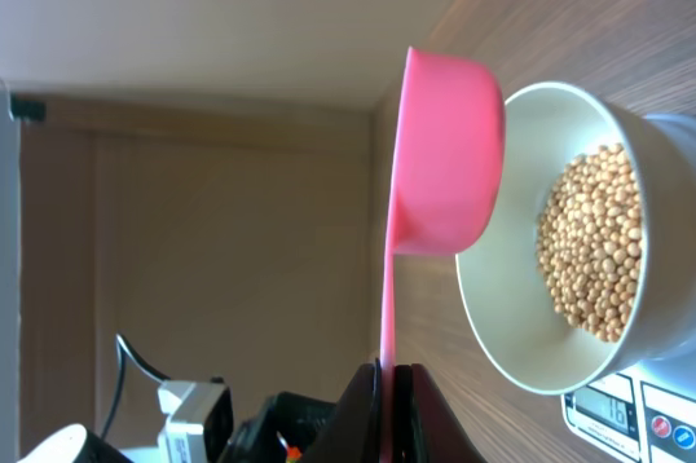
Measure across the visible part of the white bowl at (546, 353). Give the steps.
Actual size ≈ 14.4 cm
Opposite edges: (539, 392), (629, 113)
Size in the image = √((629 − 539)² + (392 − 113)²) = 293 px
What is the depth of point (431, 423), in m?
0.065
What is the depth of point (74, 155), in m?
0.893
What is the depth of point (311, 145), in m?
0.991
